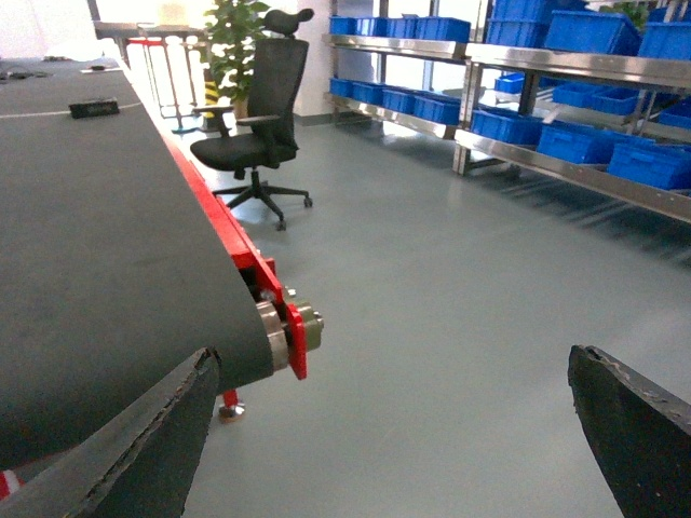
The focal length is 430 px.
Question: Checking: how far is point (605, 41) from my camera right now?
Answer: Close to 214.4 centimeters.

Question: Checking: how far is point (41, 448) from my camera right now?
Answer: Close to 40.1 centimeters.

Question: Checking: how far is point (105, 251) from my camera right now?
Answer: Close to 60.6 centimeters.

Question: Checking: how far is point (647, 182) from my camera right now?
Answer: Close to 215.6 centimeters.

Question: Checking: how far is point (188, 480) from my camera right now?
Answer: Close to 8.8 centimeters.

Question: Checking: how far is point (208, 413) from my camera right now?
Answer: Close to 9.3 centimeters.

